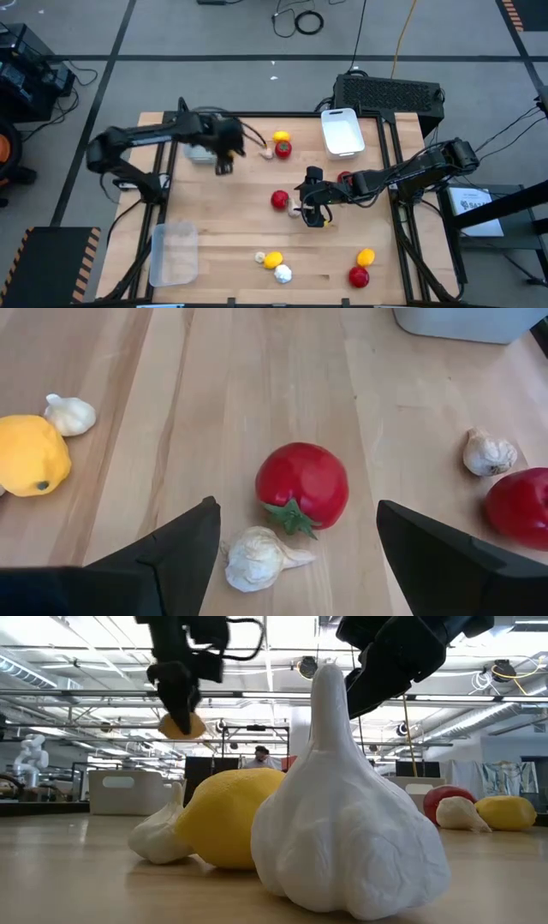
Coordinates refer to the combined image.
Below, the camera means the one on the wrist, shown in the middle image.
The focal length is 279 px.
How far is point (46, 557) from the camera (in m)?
0.20
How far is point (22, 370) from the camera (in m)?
0.27
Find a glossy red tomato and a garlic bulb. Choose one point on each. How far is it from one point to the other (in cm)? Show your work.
Glossy red tomato: pixel (302, 486), depth: about 18.6 cm
Garlic bulb: pixel (255, 558), depth: about 18.0 cm
Difference across the image: about 5.6 cm
Depth difference = 18.6 - 18.0 = 0.6 cm
Straight-line distance = sqrt(difference across the image^2 + depth difference^2) = sqrt(5.6^2 + 0.6^2) = 5.6 cm
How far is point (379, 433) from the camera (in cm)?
29.2
